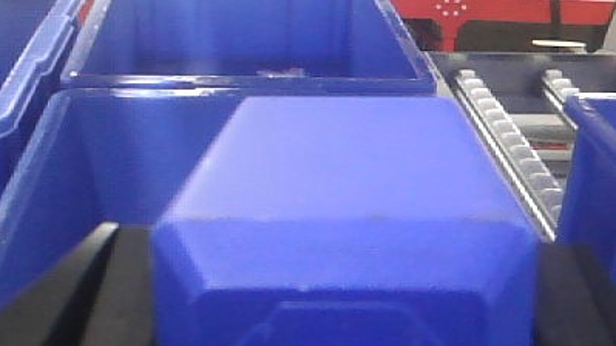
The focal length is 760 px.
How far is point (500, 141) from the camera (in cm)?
93.7
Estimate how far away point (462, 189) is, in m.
0.09
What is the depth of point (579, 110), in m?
0.68
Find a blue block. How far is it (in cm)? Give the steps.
Position in the image: (346, 246)
Opposite edges: (158, 312), (531, 312)
Span in pixels = 531 − 158 = 373 px
Physical span ≈ 4.2 cm
Distance from the camera = focal length × physical span / span in pixels = 760 × 4.2 / 373 = 8.6 cm
